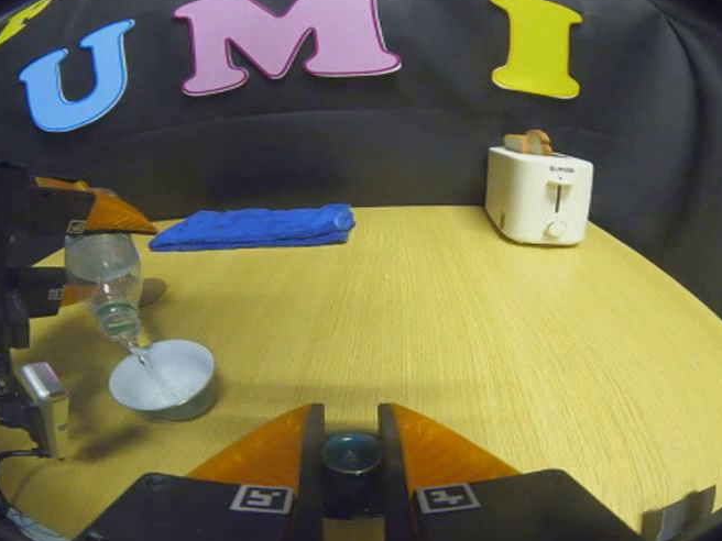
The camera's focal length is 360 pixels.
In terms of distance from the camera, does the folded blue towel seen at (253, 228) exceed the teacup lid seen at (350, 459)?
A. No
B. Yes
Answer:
B
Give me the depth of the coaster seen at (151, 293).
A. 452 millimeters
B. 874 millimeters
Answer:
A
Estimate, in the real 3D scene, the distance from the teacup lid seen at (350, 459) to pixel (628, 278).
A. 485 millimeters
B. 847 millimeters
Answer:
A
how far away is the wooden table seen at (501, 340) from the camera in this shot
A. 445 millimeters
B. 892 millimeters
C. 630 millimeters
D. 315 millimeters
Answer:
D
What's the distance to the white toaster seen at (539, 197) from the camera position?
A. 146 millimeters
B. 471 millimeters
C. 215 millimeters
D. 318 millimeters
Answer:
B
